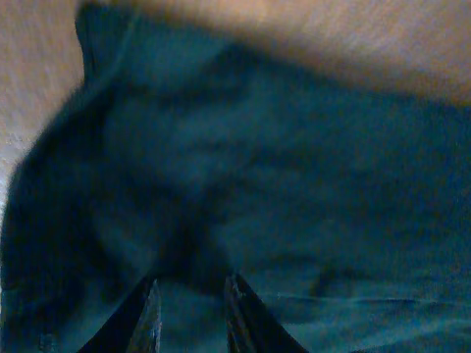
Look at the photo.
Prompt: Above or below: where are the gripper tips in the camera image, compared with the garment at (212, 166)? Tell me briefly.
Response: The gripper tips appear below the garment at (212, 166) in the camera image.

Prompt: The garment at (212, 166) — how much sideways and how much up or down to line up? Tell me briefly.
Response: 0.3 inches to the right and 0.8 inches up.

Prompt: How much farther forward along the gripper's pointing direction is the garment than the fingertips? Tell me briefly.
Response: Something like 1.7 inches.

